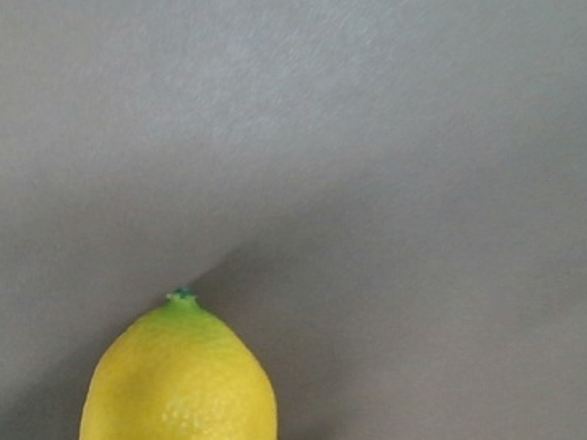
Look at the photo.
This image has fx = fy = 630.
- depth of pixel 180,281 (m): 0.211
- pixel 443,17 depth (m): 0.215
- pixel 394,86 camera distance (m): 0.215
- depth difference (pixel 140,174 farther than pixel 224,393) (m): 0.040
- pixel 539,258 range from camera (m): 0.230
- camera depth of pixel 89,332 (m): 0.208
